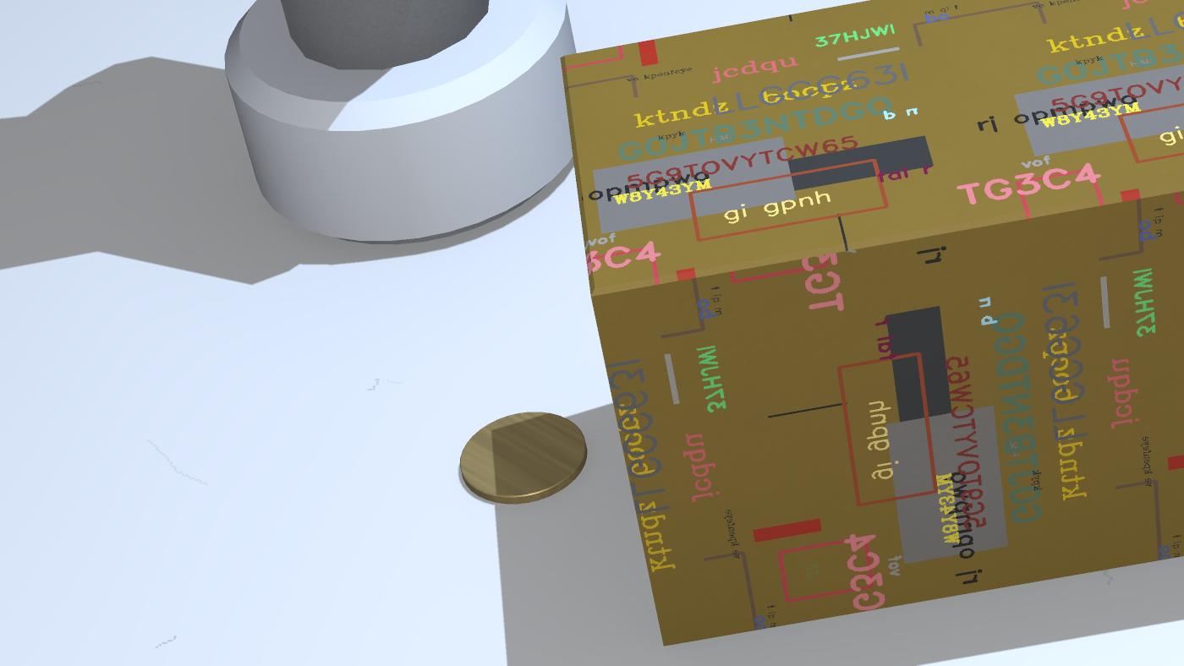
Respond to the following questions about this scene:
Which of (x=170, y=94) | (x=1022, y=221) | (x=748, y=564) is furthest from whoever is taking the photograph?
(x=170, y=94)

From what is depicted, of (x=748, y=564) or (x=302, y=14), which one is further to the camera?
(x=302, y=14)

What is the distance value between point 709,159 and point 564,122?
5.16 inches

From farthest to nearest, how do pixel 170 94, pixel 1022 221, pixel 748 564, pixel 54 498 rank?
pixel 170 94, pixel 54 498, pixel 748 564, pixel 1022 221

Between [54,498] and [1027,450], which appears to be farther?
[54,498]

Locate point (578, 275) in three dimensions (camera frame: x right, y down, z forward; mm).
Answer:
(-3, -11, 581)

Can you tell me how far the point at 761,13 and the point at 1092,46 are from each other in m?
0.171

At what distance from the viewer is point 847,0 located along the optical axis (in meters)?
0.641

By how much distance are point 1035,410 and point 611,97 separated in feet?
0.282

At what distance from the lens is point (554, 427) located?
0.544m

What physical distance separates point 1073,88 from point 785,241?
0.184 ft

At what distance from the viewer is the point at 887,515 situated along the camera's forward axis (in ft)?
1.585

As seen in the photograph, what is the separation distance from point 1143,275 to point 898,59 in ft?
0.187

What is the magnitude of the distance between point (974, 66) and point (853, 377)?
0.056m

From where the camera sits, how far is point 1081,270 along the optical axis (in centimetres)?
45.5

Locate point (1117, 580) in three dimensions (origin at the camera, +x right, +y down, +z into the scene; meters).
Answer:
(0.087, 0.041, 0.493)

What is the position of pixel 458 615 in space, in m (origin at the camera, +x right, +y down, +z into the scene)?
(-0.023, 0.049, 0.512)

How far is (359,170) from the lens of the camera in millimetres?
583

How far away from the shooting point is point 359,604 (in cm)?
51.8

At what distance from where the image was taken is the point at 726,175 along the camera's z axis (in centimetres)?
46.8

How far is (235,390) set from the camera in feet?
1.872

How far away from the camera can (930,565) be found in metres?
0.491

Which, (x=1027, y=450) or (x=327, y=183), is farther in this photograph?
(x=327, y=183)
